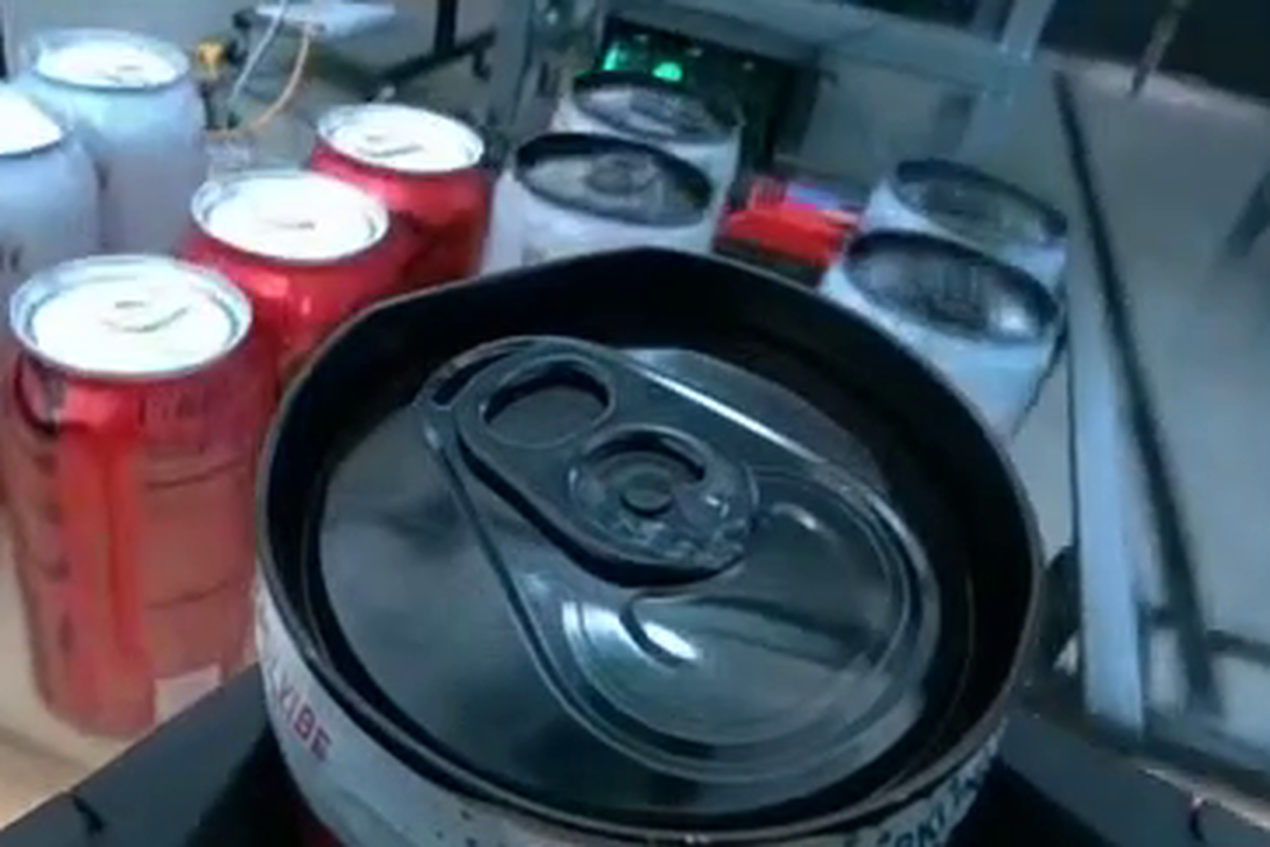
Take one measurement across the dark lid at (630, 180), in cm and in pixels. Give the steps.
Actual size ≈ 5.1 cm
Edges: (514, 157), (707, 196)
Size in pixels = √((707 - 514)² + (196 - 157)²) = 197 px
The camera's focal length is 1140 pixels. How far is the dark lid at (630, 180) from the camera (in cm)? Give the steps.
Distance from the camera = focal length × actual size / size in pixels = 1140 × 5.1 / 197 = 29.5 cm
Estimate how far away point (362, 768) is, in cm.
7.4
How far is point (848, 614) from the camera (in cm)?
7.8
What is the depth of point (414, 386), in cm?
9.0
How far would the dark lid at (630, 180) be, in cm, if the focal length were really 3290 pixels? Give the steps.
Distance from the camera = focal length × actual size / size in pixels = 3290 × 5.1 / 197 = 85.2 cm
